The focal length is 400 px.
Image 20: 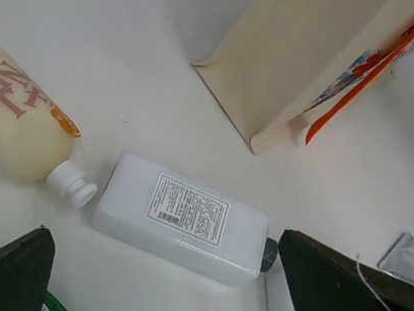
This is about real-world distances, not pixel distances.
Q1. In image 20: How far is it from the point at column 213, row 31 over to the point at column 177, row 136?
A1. 19.3 centimetres.

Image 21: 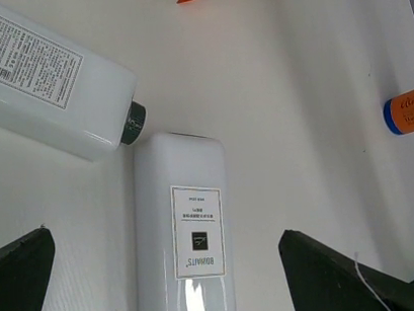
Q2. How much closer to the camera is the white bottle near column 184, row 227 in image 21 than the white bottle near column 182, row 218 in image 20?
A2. 4.9 centimetres.

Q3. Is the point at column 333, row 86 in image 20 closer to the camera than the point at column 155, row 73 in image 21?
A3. No.

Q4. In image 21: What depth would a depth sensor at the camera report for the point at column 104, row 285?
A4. 30.9 centimetres.

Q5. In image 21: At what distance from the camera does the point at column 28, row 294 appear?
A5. 11.6 centimetres.

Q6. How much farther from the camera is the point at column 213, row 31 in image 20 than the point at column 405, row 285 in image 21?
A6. 47.8 centimetres.

